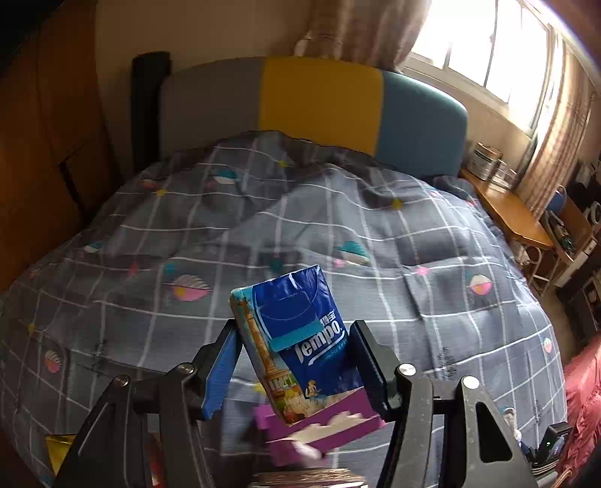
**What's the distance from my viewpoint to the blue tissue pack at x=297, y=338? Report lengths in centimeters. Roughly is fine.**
about 10 cm

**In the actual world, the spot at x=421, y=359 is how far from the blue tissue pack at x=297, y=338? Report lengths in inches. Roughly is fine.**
about 13 in

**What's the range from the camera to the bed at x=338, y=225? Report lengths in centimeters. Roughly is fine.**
about 47 cm

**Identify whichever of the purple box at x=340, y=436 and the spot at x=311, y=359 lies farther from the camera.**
the purple box at x=340, y=436

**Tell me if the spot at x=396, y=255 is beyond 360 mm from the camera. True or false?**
true

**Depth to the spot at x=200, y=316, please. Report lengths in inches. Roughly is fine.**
about 13 in

